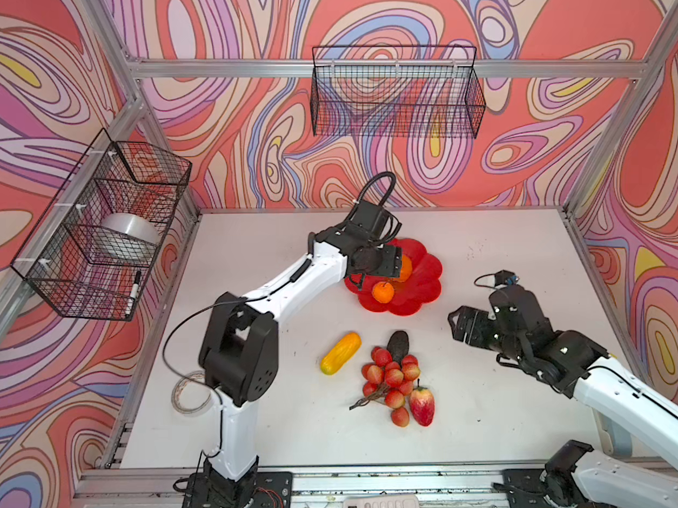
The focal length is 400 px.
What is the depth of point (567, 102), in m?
1.023
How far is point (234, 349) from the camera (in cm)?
52.7
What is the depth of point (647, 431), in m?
0.472
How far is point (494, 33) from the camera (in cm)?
90.0
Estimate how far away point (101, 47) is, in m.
0.853
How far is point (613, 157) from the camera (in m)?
1.087
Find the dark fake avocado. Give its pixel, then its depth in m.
(398, 344), 0.906 m
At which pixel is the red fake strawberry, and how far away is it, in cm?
(422, 401), 82.0 cm
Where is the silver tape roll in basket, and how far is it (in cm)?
(122, 237), 71.4 cm
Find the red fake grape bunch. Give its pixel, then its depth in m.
(387, 380), 0.811 m
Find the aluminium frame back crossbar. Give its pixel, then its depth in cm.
(134, 68), 90.7 cm
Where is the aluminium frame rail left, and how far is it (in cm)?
(51, 225), 68.7 cm
